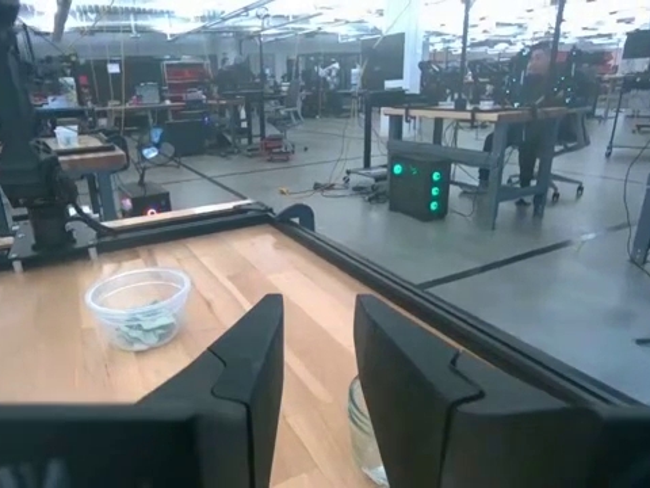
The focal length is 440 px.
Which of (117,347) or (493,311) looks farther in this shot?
(493,311)

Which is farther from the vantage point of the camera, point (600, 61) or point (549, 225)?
point (600, 61)

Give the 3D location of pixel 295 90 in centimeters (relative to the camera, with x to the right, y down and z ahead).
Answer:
(-37.5, -193.4, 549.4)

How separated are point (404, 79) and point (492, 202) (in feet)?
5.505

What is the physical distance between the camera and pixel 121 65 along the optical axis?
4.494 meters

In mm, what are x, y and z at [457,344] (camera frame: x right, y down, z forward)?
(131, 101, 454)

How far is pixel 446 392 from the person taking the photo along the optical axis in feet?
0.206

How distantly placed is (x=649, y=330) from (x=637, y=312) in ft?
0.573

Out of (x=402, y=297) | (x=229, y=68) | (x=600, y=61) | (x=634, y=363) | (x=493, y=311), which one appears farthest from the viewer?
(x=229, y=68)

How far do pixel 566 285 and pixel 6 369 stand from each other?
287.6cm

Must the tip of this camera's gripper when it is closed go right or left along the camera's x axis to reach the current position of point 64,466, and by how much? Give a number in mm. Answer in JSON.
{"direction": "left", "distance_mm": 21}

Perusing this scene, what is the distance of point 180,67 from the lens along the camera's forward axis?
196.67 inches

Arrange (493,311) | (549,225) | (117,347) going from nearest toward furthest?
1. (117,347)
2. (493,311)
3. (549,225)

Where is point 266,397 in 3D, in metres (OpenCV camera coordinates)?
(-0.010, 0.025, 0.071)

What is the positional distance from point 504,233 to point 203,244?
3.226 m

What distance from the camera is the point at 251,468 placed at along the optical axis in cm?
6.0

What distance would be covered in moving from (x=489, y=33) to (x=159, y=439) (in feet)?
16.610

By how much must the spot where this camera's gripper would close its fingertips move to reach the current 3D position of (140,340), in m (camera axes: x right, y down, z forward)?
(-0.187, 0.080, 0.319)

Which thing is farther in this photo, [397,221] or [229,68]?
[229,68]

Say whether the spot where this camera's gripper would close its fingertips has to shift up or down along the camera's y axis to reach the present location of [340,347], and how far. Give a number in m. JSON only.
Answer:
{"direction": "down", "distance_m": 0.087}

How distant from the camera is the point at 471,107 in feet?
10.874

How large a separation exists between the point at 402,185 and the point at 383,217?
0.325 meters

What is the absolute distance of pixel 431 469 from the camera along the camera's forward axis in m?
0.067

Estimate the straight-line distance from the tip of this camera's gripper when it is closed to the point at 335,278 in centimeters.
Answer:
49.8

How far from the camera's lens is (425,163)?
369.1 centimetres

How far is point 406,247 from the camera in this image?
3243mm

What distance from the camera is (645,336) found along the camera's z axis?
2.182m
